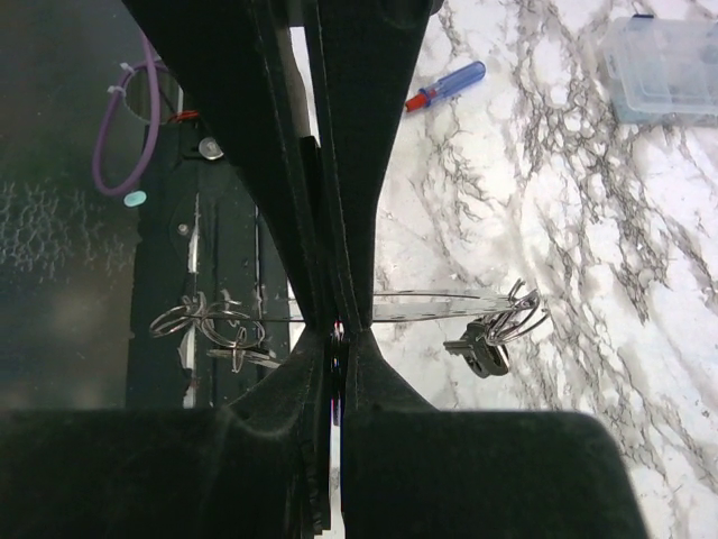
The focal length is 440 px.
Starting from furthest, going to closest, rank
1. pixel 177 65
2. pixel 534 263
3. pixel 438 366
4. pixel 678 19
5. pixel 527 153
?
pixel 678 19
pixel 527 153
pixel 534 263
pixel 438 366
pixel 177 65

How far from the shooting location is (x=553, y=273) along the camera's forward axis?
0.480 meters

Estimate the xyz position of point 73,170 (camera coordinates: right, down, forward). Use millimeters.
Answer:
(-319, -113, 480)

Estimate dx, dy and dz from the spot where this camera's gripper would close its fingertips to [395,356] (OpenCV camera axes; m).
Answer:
(0.039, 0.064, 0.291)

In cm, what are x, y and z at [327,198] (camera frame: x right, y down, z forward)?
(-0.7, -1.4, 8.6)

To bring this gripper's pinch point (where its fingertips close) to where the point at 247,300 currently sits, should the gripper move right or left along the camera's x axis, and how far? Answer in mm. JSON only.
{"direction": "left", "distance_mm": 112}

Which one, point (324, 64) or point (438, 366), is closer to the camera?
point (324, 64)

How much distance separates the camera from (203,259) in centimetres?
45.8

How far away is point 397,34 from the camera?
2.46 inches

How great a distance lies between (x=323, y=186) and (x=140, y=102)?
1.735 feet

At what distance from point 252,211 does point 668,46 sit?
558 millimetres

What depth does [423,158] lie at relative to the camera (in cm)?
51.5

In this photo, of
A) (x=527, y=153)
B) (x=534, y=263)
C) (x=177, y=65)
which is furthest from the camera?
(x=527, y=153)

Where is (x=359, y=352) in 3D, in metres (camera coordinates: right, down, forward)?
(-0.001, 0.019, 0.108)

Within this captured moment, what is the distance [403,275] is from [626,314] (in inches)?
9.68

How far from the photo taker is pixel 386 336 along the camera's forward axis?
1.461 ft

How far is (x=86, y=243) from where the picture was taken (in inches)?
17.91

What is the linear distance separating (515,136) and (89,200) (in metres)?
0.494

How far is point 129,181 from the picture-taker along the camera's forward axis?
0.477 metres

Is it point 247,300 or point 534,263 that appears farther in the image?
point 534,263

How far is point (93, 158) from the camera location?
19.02 inches

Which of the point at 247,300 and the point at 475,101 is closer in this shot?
the point at 247,300

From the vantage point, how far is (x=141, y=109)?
0.509 metres

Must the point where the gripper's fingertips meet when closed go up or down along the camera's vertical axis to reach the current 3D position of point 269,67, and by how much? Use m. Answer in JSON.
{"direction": "up", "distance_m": 0.050}

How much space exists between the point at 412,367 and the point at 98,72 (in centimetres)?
50.4

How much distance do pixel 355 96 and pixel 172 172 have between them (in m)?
0.476

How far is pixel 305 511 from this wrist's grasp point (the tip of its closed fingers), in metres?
0.087
